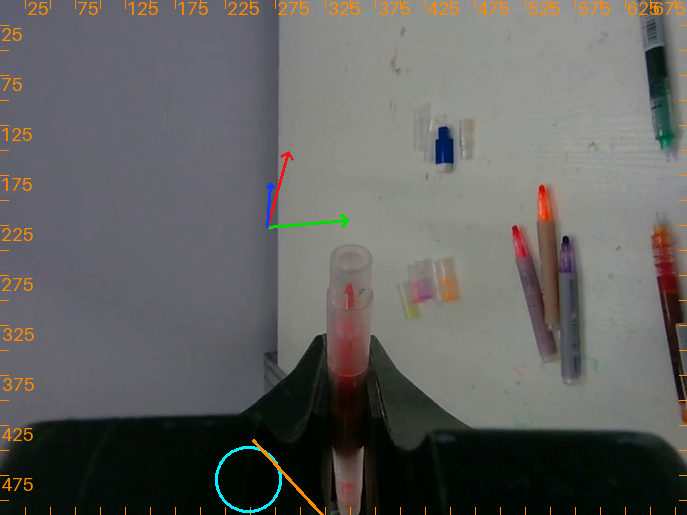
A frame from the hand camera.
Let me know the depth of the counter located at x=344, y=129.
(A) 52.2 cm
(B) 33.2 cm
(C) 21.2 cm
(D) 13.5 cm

A

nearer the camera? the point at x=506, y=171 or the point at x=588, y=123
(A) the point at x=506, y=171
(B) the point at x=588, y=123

B

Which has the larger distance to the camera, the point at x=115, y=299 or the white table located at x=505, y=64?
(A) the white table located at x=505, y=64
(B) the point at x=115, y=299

B

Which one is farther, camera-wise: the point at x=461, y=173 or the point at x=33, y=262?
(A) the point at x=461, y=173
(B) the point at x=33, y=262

B

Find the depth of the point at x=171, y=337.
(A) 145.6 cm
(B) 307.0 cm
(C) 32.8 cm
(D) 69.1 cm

D

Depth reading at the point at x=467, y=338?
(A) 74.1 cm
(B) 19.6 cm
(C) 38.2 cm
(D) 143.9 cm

C

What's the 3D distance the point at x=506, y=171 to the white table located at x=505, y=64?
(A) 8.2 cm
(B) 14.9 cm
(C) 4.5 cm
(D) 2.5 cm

A

